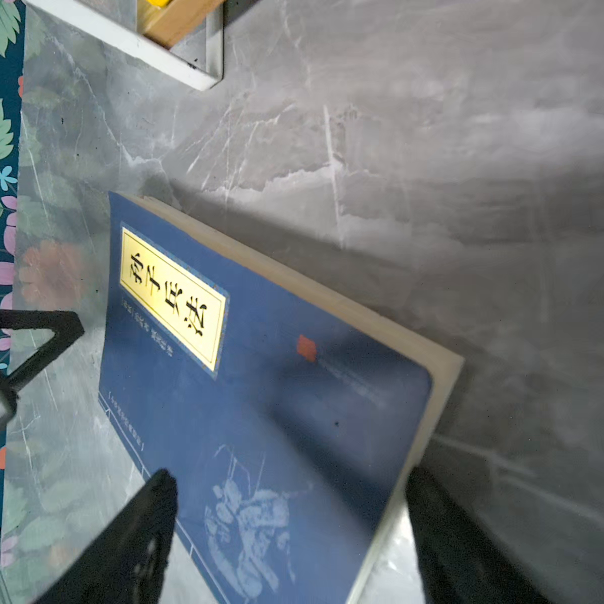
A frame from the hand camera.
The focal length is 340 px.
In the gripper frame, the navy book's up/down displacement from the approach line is 8 mm up.
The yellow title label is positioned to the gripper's left.
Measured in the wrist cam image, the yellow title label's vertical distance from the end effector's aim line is 18 mm up.
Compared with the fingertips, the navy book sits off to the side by 5 mm to the left.
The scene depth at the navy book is 114 mm.
